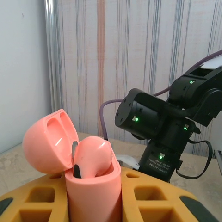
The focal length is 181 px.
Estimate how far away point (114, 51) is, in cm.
76.2
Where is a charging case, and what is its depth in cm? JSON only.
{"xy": [92, 185], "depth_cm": 5.8}
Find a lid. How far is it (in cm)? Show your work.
Pixel: (48, 143)
Edge pixels: (39, 120), (64, 170)
Size in pixels = √((64 − 39)² + (170 − 120)²) = 56 px
True size ≈ 2.2 cm
Distance = focal length × true size ÷ size in pixels = 181 × 2.2 ÷ 56 = 7.1 cm
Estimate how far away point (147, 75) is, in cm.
72.6
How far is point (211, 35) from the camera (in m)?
0.601
